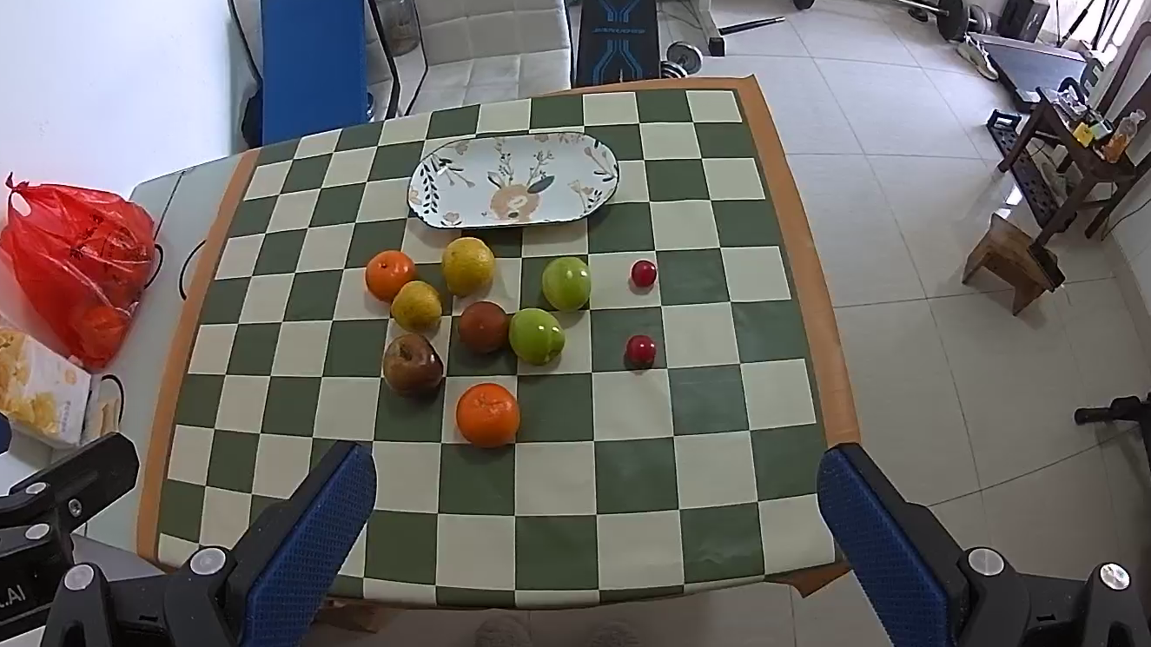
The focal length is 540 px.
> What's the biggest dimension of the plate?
27.5 cm
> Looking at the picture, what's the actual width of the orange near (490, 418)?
6.2 cm
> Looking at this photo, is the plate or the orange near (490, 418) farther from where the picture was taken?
the plate
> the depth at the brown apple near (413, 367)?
51.3 cm
